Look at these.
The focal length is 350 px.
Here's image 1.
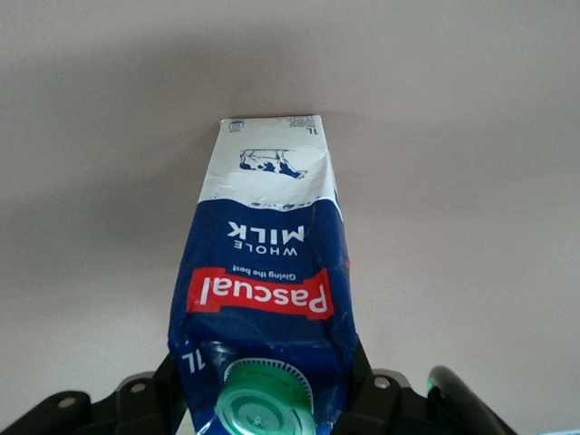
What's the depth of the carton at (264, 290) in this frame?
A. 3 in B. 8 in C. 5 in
C
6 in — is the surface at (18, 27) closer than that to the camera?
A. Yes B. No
B
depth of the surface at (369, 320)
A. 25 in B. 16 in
B
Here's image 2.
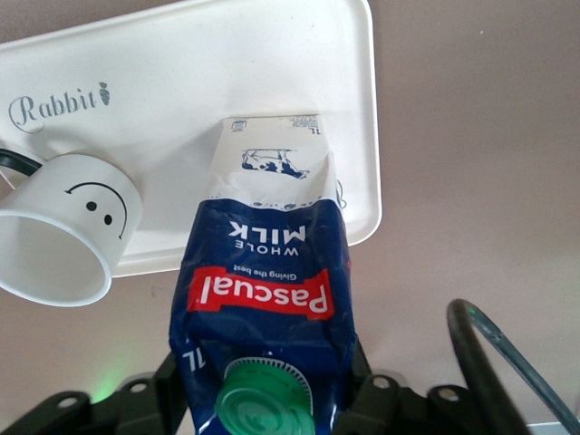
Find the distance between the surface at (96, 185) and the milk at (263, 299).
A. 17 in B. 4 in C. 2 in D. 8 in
D
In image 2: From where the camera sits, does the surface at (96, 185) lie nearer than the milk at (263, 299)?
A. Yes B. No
B
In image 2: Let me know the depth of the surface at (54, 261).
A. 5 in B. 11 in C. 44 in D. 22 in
B
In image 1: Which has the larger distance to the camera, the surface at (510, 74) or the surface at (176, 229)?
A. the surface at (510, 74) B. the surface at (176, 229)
B
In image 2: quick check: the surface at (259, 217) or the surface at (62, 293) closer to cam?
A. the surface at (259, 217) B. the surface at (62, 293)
A
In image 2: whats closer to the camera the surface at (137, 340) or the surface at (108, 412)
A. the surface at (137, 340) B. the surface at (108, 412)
B
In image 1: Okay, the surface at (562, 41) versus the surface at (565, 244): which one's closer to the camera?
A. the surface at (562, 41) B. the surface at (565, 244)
A
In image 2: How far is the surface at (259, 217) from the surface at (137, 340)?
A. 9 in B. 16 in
B
